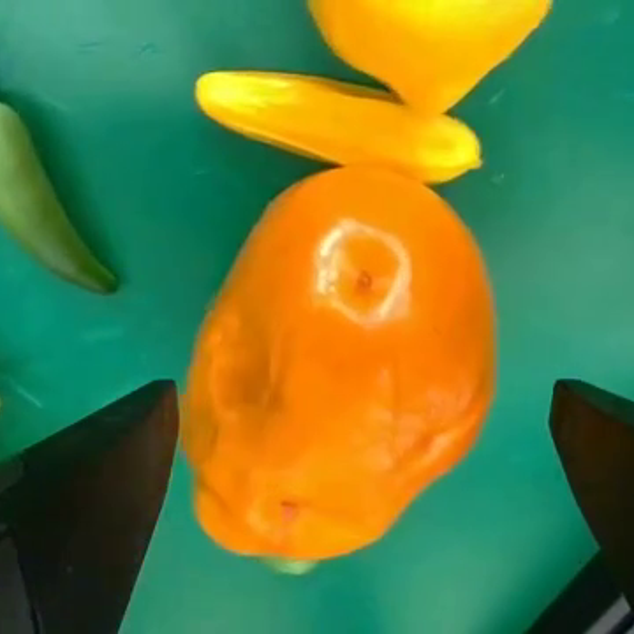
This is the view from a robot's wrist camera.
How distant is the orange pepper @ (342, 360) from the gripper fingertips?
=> Around 14 millimeters.
